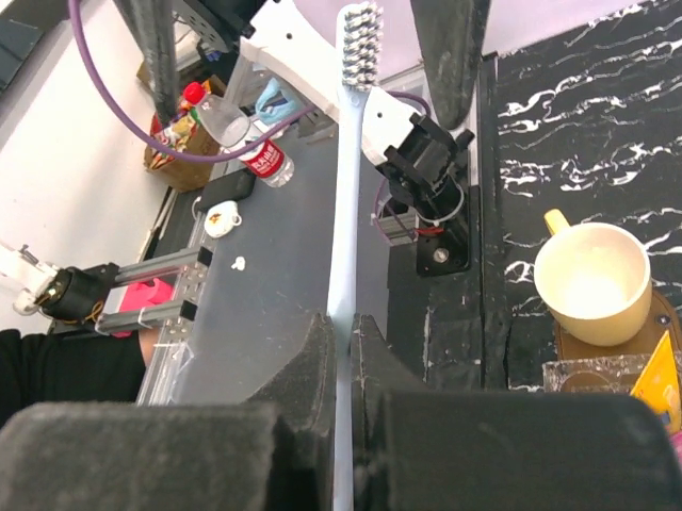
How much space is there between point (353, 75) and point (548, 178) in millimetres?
469

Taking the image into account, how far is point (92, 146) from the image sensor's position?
7.321 ft

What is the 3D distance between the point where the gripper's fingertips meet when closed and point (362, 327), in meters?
0.03

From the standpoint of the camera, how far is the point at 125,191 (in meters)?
2.35

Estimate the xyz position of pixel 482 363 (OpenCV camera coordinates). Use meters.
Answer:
(0.149, 0.114, 0.481)

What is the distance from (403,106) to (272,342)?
375 millimetres

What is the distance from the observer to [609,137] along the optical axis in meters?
0.51

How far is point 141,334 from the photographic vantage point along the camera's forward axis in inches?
36.39

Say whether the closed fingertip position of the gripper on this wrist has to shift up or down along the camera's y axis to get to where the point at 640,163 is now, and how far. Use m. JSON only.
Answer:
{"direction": "up", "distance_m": 0.116}

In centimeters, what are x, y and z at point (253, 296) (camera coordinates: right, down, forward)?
(-13.9, 6.6, 74.1)

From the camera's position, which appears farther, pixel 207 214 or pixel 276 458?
pixel 207 214

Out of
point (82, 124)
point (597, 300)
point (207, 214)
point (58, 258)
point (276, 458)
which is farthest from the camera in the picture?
point (82, 124)

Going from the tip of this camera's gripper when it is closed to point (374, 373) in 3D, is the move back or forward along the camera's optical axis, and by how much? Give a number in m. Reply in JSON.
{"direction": "back", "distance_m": 0.059}

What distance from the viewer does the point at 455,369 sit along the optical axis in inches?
19.46

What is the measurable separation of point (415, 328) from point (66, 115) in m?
2.22

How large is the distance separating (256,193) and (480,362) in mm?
544

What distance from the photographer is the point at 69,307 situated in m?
0.91

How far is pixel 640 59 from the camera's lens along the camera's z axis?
20.81 inches

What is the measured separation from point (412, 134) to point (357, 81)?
37.6cm

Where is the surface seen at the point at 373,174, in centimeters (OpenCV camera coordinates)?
(5.0, -12.4, 70.3)

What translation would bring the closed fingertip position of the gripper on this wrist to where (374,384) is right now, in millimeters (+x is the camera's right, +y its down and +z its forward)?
(9, 4, -66)

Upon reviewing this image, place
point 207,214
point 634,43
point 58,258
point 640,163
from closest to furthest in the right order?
point 640,163 → point 634,43 → point 207,214 → point 58,258

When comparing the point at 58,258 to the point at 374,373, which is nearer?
the point at 374,373

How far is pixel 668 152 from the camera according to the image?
462mm

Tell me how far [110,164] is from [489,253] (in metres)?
2.24

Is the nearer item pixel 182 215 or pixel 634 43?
pixel 634 43

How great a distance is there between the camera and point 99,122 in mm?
2278
